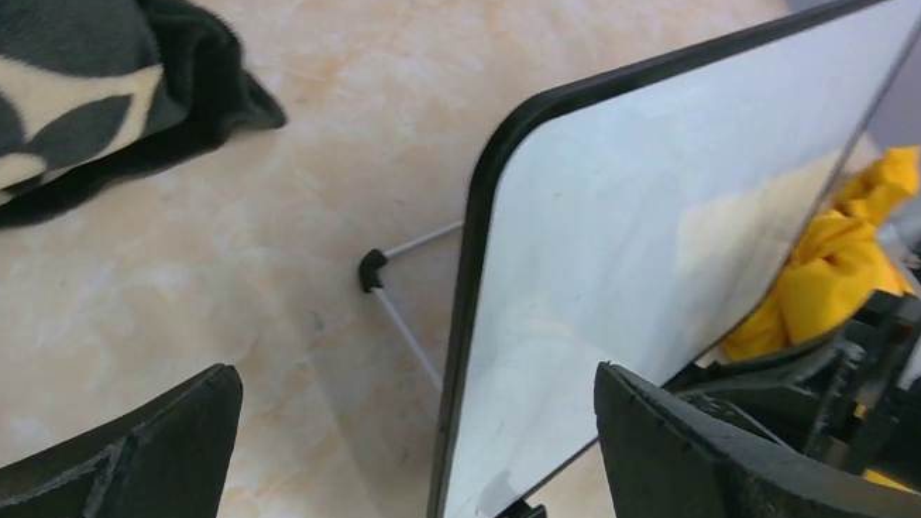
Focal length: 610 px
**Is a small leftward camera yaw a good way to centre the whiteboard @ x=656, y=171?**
no

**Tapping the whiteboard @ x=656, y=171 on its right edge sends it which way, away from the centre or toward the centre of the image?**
toward the centre

